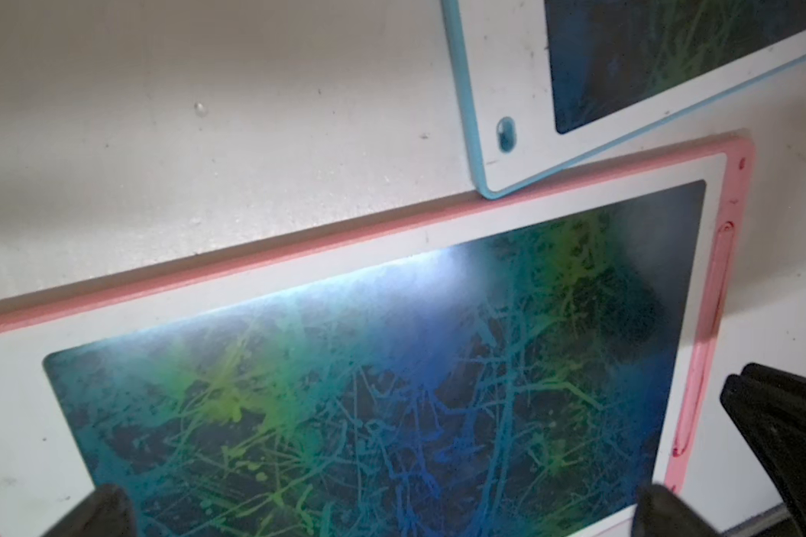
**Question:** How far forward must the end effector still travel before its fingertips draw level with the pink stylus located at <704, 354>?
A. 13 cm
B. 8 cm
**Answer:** A.

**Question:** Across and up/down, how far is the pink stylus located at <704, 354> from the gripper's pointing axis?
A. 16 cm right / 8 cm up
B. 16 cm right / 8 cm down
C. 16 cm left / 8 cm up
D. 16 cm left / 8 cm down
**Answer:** B.

